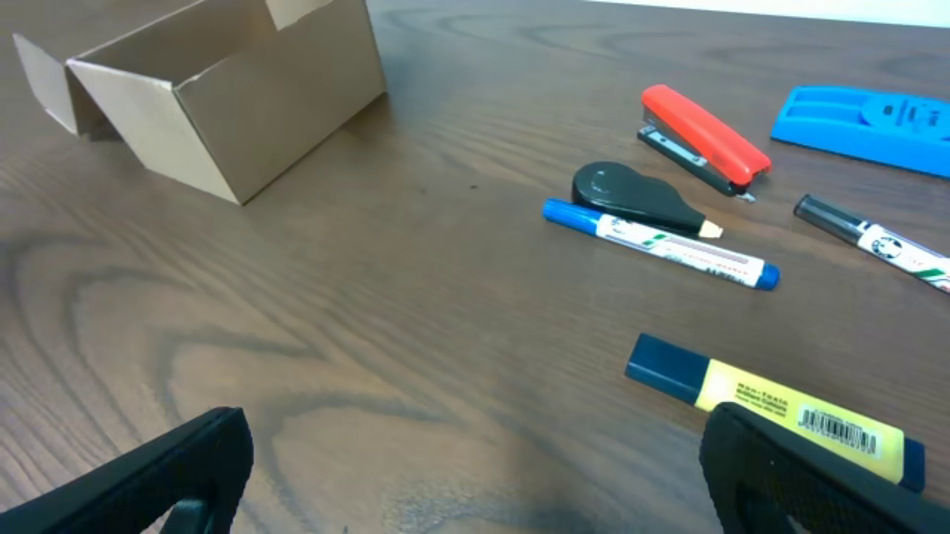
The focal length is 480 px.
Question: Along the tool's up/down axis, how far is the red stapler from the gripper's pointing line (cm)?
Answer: up 1.7 centimetres

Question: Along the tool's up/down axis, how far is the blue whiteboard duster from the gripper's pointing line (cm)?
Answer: up 2.3 centimetres

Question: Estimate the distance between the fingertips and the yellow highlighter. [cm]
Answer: 16.1 centimetres

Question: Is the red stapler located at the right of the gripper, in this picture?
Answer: yes

